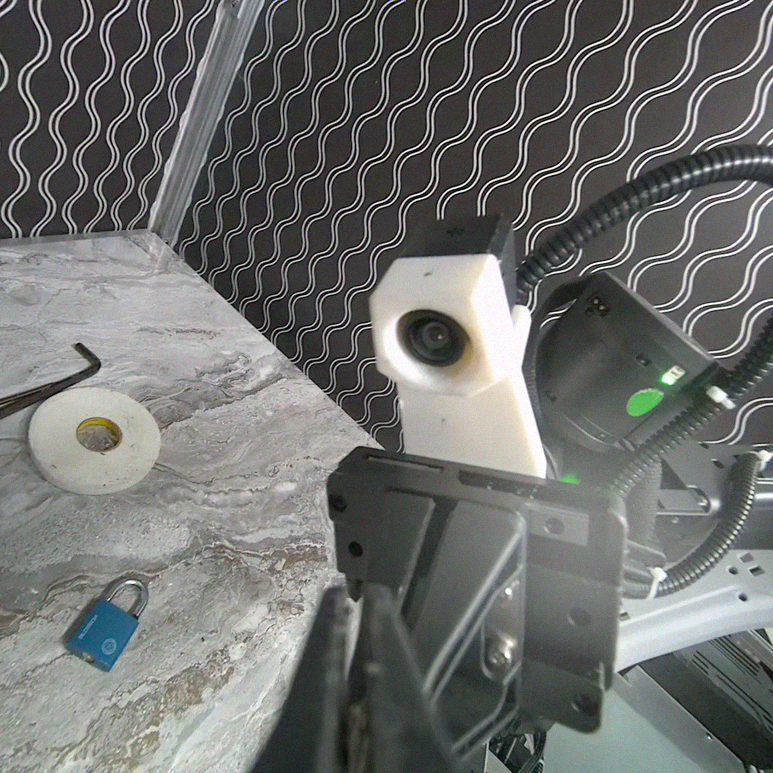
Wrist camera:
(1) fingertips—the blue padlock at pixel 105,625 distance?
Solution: about 34.0 cm
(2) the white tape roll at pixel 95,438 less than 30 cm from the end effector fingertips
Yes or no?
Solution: no
